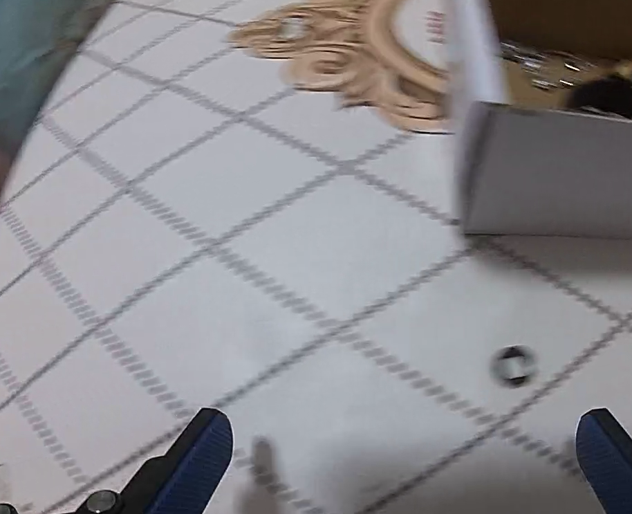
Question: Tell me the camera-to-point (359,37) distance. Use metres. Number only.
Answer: 0.211

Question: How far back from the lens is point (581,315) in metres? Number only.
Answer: 0.132

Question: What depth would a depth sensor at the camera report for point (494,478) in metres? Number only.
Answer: 0.117

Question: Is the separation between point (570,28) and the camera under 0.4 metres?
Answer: yes

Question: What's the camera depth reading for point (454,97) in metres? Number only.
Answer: 0.153

